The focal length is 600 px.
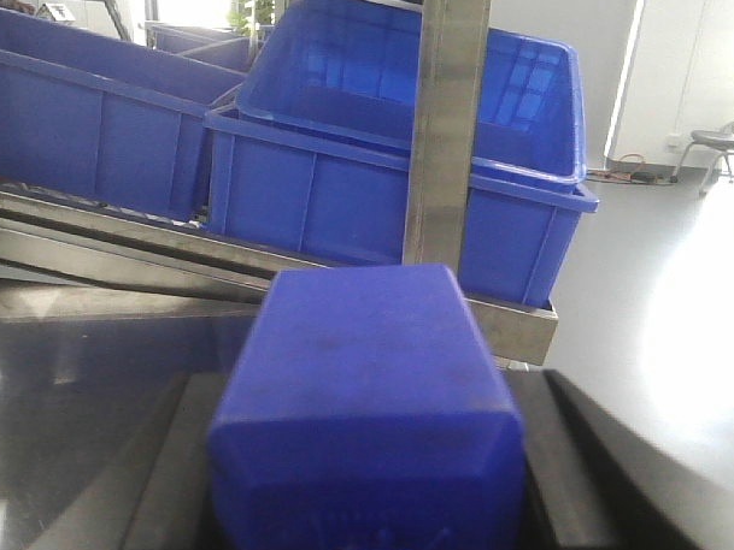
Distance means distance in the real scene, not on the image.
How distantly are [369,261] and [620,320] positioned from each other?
1690 mm

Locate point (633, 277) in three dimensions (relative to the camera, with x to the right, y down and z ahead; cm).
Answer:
(110.9, 0.9, 251.9)

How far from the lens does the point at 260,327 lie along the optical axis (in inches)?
3.80

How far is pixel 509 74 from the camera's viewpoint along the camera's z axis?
34.34 inches

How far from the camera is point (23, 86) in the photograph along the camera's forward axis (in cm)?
72.7

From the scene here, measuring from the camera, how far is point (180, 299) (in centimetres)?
69.3

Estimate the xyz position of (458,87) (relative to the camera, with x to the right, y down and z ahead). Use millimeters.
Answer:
(89, -183, 577)

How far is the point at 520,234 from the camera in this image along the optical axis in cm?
69.6

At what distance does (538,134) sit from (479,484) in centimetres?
88.7

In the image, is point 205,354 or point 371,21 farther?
point 371,21

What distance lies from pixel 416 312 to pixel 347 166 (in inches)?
24.01

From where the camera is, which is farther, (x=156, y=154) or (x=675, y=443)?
(x=675, y=443)

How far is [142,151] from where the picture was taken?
754 millimetres

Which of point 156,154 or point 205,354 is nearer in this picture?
point 205,354

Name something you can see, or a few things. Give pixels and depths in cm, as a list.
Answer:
- solid-blue plastic block (367, 341): 9.0 cm

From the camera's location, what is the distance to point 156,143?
0.750 meters

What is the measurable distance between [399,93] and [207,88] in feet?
1.012

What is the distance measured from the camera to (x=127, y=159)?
0.759m
